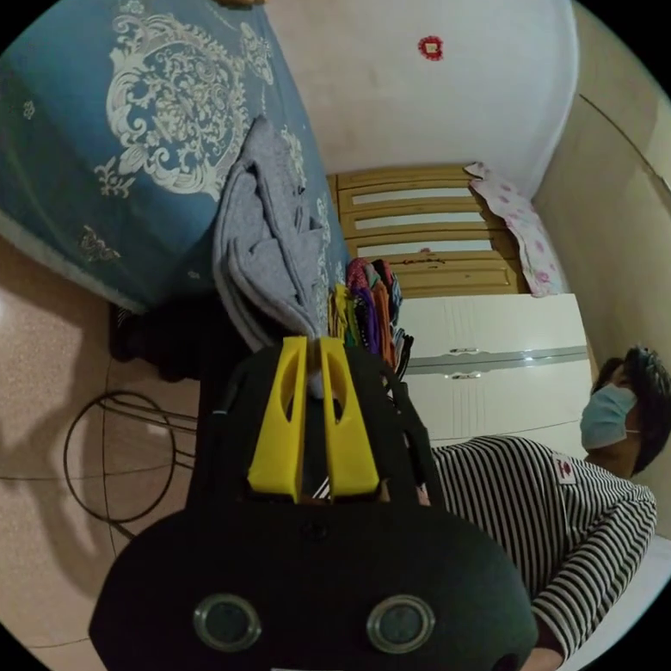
1. Can you tell if the spot at column 432, row 214 is closer to the camera than the spot at column 218, row 212? Reply YES or NO.
NO.
2. Can you tell if the spot at column 355, row 305 is closer to the camera than the spot at column 290, row 256? Reply YES or NO.
NO.
3. Can you tell if the spot at column 437, row 276 is closer to the camera than the spot at column 476, row 355? Reply YES or NO.
NO.
